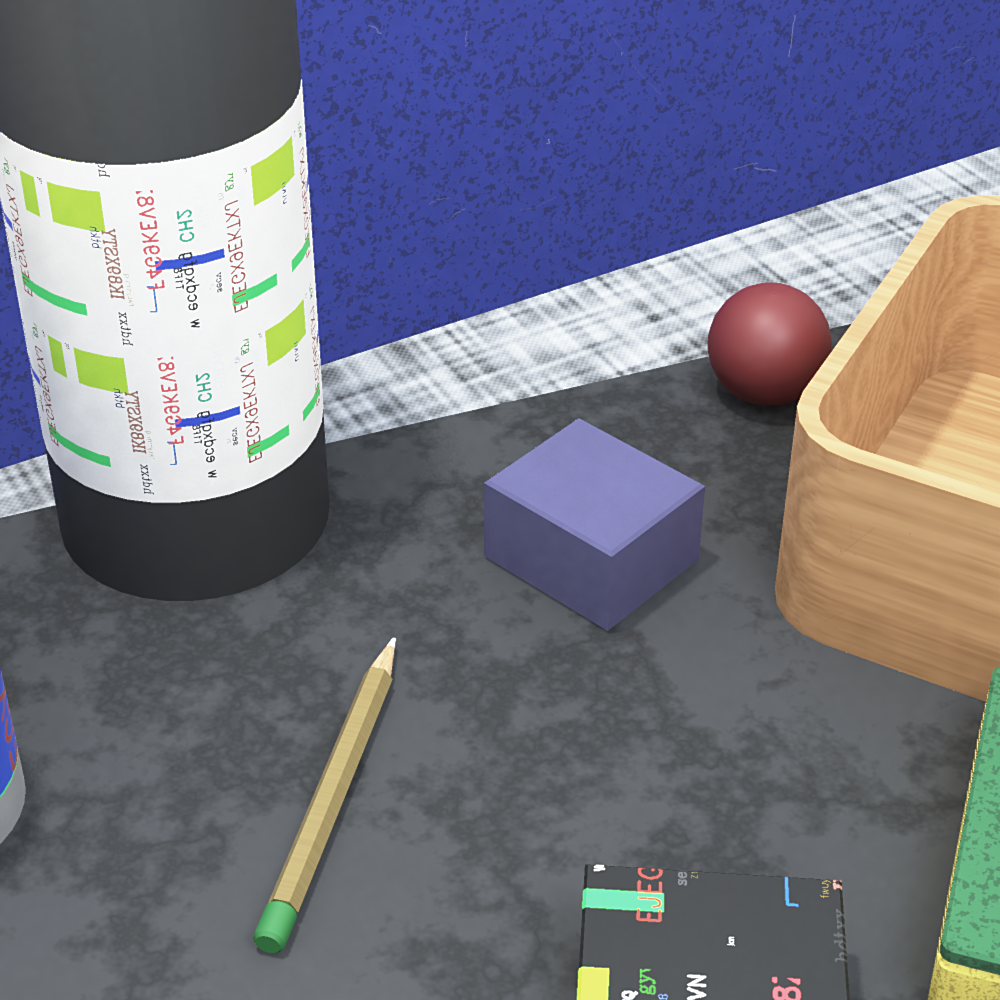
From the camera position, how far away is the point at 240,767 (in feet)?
1.862

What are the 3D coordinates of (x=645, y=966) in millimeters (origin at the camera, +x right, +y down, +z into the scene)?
(35, 112, 480)

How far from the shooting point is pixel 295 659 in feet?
1.974

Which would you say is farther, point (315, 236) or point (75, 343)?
point (315, 236)

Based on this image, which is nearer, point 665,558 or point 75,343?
point 75,343

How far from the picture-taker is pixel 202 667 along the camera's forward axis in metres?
0.599

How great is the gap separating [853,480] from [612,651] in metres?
0.093

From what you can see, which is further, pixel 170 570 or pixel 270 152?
pixel 170 570

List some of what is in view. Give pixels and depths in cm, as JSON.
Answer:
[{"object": "block", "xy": [593, 522], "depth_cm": 60.2}, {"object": "pencil", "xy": [324, 807], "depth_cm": 54.5}]

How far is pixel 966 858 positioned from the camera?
0.505 m

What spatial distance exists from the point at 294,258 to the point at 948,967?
264 mm

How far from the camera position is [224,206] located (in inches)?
21.25

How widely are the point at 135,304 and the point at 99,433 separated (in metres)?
0.051

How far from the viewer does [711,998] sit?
47.3cm

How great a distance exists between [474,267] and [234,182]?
2.077ft

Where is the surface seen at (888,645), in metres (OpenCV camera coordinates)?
(0.116, 0.043, 0.595)

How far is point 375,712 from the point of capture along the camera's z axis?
22.71 inches

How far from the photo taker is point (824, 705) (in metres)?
0.587
